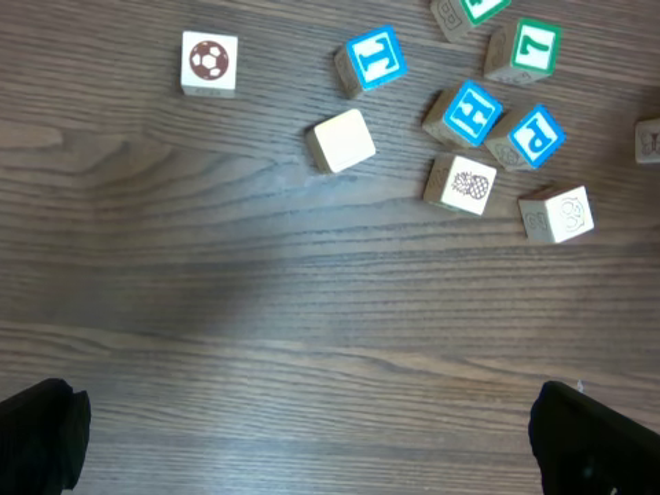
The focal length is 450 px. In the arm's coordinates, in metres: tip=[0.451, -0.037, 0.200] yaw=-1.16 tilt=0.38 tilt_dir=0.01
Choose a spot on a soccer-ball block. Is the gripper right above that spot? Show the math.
Soccer-ball block: at (208, 62)
Where the gripper would land: (243, 266)
Gap right in the image ≈ -0.021 m
Gap up in the image ≈ 0.120 m
Image right, in the arm's axes = (cos(yaw), sin(yaw)) = (cos(-1.16), sin(-1.16)) = (0.399, -0.917)
Image up, in the arm's axes = (-sin(yaw), cos(yaw)) = (0.917, 0.399)
Move = gap right * image right + gap up * image up = -0.021 * (0.399, -0.917) + 0.120 * (0.917, 0.399) = (0.102, 0.067) m
Target = tip + move = (0.451, -0.037) + (0.102, 0.067) = (0.553, 0.030) m
Length of the move = sqrt(0.102^2 + 0.067^2) = 0.122 m
Lined up (within 0.02 m)? 0.122 >= 0.02, so no
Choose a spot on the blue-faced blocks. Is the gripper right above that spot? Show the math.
Blue-faced blocks: at (472, 113)
Where the gripper would land: (243, 266)
Gap right in the image ≈ 0.138 m
Gap up in the image ≈ 0.099 m
Image right, in the arm's axes = (cos(yaw), sin(yaw)) = (cos(-1.16), sin(-1.16)) = (0.399, -0.917)
Image up, in the arm's axes = (-sin(yaw), cos(yaw)) = (0.917, 0.399)
Move = gap right * image right + gap up * image up = 0.138 * (0.399, -0.917) + 0.099 * (0.917, 0.399) = (0.146, -0.087) m
Target = tip + move = (0.451, -0.037) + (0.146, -0.087) = (0.597, -0.124) m
Length of the move = sqrt(0.146^2 + (-0.087)^2) = 0.170 m
Lined up (within 0.02 m)? 0.170 >= 0.02, so no
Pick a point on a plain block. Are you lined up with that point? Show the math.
Plain block: at (343, 140)
Where the gripper would land: (243, 266)
Gap right in the image ≈ 0.057 m
Gap up in the image ≈ 0.080 m
Image right, in the arm's axes = (cos(yaw), sin(yaw)) = (cos(-1.16), sin(-1.16)) = (0.399, -0.917)
Image up, in the arm's axes = (-sin(yaw), cos(yaw)) = (0.917, 0.399)
Move = gap right * image right + gap up * image up = 0.057 * (0.399, -0.917) + 0.080 * (0.917, 0.399) = (0.096, -0.020) m
Target = tip + move = (0.451, -0.037) + (0.096, -0.020) = (0.547, -0.057) m
Length of the move = sqrt(0.096^2 + (-0.020)^2) = 0.098 m
Lined up (within 0.02 m)? 0.098 >= 0.02, so no
